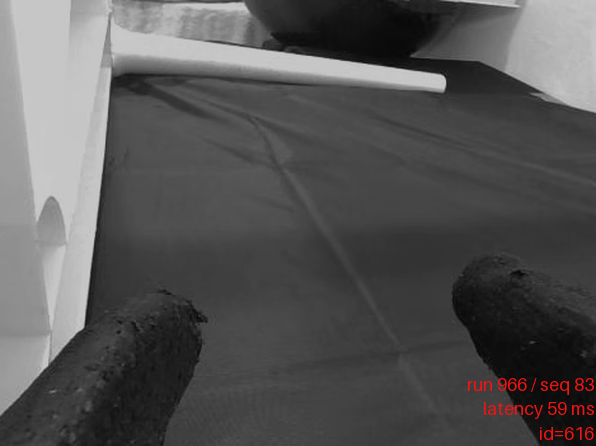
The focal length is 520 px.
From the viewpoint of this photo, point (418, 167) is 41 centimeters away.
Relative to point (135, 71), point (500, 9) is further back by 26 centimeters.
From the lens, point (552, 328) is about 7 centimeters away.
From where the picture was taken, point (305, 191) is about 36 centimeters away.
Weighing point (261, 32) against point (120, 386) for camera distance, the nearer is point (120, 386).
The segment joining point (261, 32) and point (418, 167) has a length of 52 centimeters.
